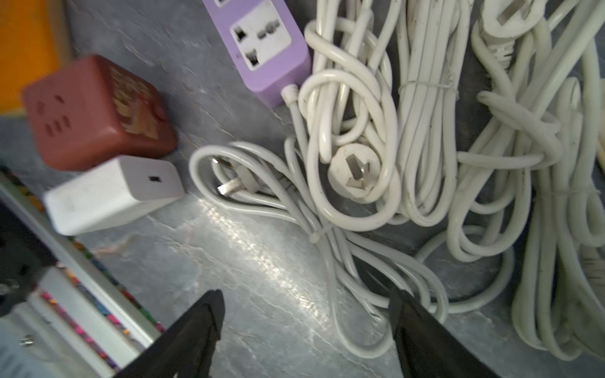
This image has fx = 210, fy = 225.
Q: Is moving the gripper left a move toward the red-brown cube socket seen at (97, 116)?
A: yes
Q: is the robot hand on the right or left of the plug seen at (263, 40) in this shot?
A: right
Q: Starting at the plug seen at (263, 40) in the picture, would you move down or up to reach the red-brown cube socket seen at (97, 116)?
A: down
